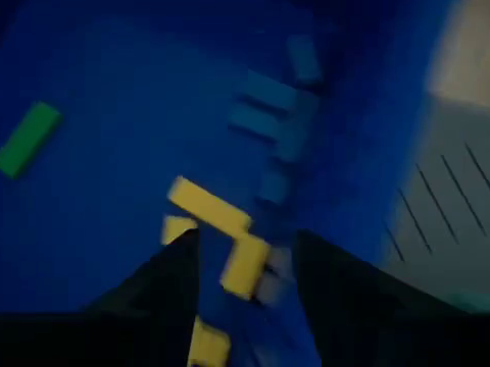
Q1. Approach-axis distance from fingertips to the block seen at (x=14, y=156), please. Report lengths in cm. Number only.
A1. 25.8

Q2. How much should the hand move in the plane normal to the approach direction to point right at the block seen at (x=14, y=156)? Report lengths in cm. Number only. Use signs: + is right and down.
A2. -23.7, 3.8

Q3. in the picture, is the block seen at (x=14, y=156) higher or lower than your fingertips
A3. higher

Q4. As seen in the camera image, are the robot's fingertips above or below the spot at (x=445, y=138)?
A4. below

